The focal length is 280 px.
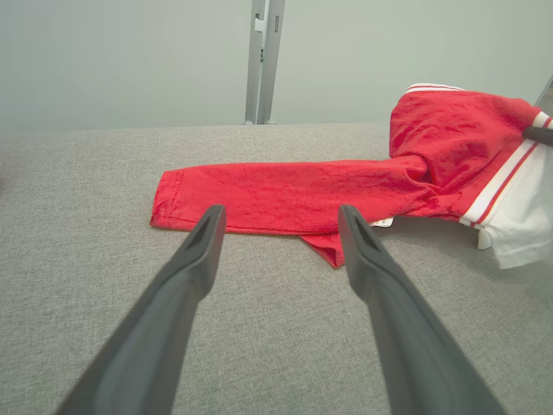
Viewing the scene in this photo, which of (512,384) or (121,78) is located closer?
(512,384)

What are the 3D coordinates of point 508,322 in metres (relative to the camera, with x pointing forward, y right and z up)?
(0.232, 0.194, -0.096)

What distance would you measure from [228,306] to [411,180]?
0.194 m

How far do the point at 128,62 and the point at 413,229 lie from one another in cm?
65.5

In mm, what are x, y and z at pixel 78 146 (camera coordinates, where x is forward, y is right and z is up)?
(336, -244, 76)

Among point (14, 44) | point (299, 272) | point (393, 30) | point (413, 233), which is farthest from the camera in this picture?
point (393, 30)

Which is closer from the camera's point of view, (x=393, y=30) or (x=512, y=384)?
(x=512, y=384)

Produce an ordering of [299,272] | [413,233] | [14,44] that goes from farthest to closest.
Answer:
[14,44] → [413,233] → [299,272]

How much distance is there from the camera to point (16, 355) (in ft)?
0.512

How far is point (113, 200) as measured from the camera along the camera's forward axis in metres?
0.260

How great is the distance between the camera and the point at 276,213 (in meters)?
0.254

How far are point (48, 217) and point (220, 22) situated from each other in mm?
575

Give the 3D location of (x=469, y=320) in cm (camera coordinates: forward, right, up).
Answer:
(22.5, 15.5, -9.1)

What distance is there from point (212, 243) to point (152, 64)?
67.9 cm

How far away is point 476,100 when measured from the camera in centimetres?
28.3

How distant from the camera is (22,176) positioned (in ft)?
0.895

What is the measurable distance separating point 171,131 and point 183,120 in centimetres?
35.7

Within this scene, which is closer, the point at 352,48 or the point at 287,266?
the point at 287,266

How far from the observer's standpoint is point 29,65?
1.751ft

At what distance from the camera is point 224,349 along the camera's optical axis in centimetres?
17.9

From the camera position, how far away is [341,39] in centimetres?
72.3

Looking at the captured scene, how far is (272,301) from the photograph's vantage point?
0.677 feet

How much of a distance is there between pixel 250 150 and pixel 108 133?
19.8 cm
